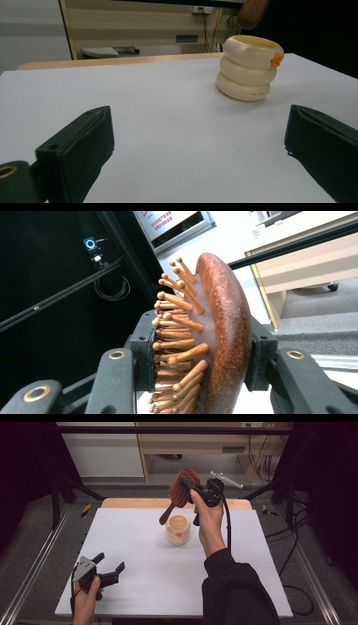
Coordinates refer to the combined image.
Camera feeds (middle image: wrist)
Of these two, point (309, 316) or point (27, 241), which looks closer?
point (27, 241)

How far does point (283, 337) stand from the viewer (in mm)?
1341

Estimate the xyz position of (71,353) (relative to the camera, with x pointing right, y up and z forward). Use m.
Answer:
(-0.698, -0.270, 1.188)

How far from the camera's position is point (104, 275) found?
4.349 feet

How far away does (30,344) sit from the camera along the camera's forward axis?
1034 millimetres

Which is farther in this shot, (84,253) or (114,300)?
(114,300)

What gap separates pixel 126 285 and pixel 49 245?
1.822ft

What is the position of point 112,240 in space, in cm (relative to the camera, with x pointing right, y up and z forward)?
(-48.0, 52.4, 133.1)

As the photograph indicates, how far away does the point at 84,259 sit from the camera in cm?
126.6

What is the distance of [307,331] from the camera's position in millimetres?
1279

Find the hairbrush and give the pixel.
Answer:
(211,338)

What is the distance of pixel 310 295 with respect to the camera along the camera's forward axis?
1.593 meters

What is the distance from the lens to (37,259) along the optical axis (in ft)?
3.547

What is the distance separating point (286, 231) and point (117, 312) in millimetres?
1241

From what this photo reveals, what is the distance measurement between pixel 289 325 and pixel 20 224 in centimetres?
189.0

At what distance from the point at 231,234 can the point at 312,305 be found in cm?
91.1

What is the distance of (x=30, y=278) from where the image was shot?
41.30 inches

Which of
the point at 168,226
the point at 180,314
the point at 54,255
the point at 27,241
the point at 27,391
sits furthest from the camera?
the point at 168,226
